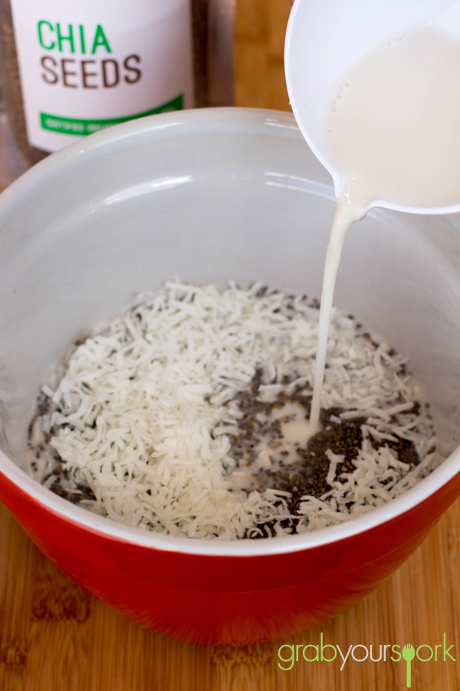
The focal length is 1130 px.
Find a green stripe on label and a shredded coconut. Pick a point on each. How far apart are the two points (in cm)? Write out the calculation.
Green stripe on label: pixel (100, 124), depth ≈ 46.8 cm
Shredded coconut: pixel (191, 413), depth ≈ 42.8 cm
Offset across the image ≈ 12.4 cm
Depth offset = 46.8 − 42.8 = 4.0 cm
Distance = √(offset across the image² + depth offset²) = √(12.4² + 4.0²) = 13.0 cm
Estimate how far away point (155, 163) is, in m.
0.432
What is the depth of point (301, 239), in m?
0.452
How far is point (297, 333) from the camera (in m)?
0.458
